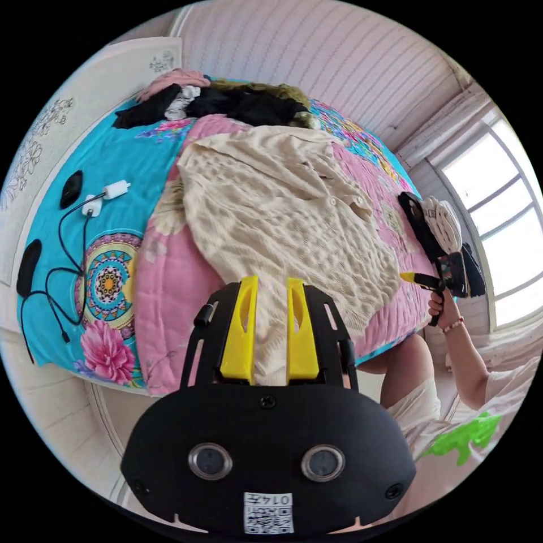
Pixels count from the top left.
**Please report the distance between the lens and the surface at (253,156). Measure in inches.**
13.0

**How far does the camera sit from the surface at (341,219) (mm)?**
353

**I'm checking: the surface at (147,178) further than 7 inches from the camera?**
yes

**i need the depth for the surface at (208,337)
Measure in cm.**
7.4

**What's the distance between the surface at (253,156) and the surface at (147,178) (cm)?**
25.9

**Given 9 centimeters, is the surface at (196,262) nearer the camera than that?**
no

